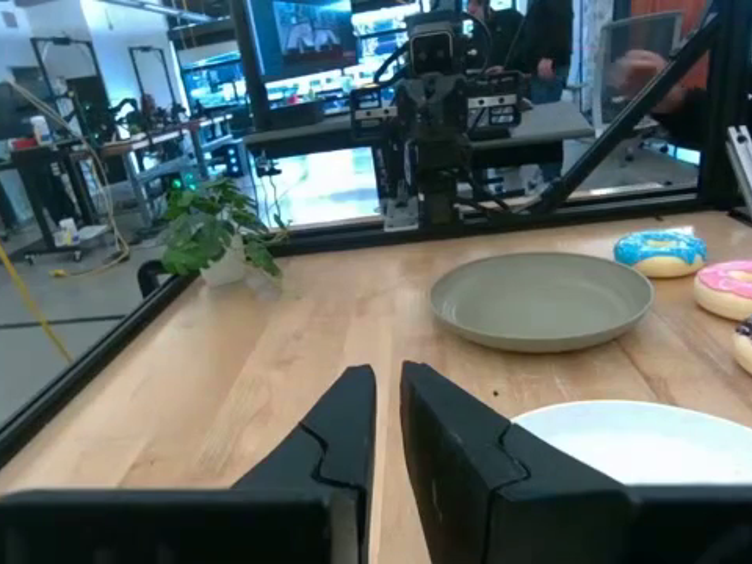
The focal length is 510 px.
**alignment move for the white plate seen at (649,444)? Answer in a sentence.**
The offset is 17.8 cm right and 13.6 cm down.

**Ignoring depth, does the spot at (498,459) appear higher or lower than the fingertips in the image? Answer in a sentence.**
The spot at (498,459) is lower in the image.

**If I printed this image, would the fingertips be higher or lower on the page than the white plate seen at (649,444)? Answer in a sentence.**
The fingertips are higher in the image.

